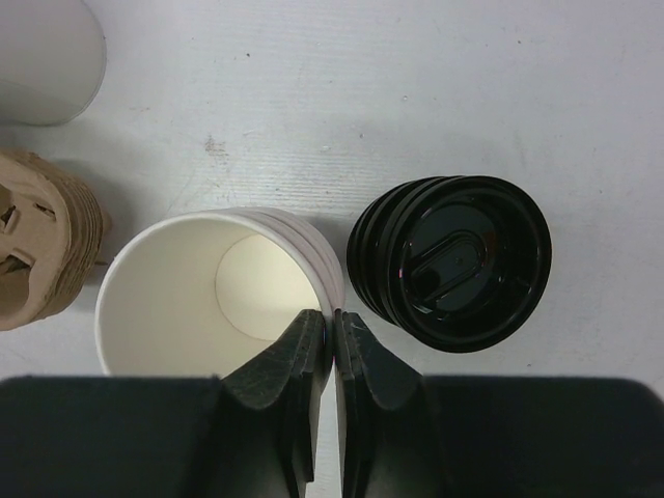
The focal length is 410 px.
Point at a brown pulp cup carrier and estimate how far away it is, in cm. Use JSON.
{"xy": [67, 225], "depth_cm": 24.2}
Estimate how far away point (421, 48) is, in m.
0.279
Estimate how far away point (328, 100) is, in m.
0.289
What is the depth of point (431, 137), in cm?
28.3
